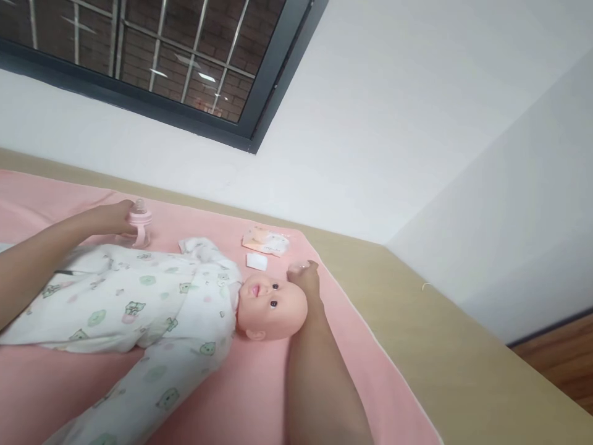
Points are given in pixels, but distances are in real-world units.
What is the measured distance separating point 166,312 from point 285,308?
0.482 feet

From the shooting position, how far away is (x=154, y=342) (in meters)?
0.22

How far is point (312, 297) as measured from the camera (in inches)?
15.60

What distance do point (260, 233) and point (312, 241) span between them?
0.27 meters

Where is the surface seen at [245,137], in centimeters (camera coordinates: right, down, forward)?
(-17.9, -39.5, 68.7)

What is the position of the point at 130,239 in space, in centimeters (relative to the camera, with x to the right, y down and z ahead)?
(-32.2, 4.6, 36.1)

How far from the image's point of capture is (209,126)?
640mm

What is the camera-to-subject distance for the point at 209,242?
45.5cm

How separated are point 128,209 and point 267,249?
1.104 ft

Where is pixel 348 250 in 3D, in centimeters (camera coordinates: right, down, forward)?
(19.5, 14.1, 79.7)

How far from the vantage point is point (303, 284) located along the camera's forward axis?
42.9 cm

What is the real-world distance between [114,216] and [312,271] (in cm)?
40.4

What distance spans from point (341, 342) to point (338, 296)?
0.444 feet

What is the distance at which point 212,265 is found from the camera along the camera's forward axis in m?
0.31

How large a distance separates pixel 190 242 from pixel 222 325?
0.27 m

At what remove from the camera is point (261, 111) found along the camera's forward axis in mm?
674

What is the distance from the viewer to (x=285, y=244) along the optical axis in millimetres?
565

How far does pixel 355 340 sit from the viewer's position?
0.40m
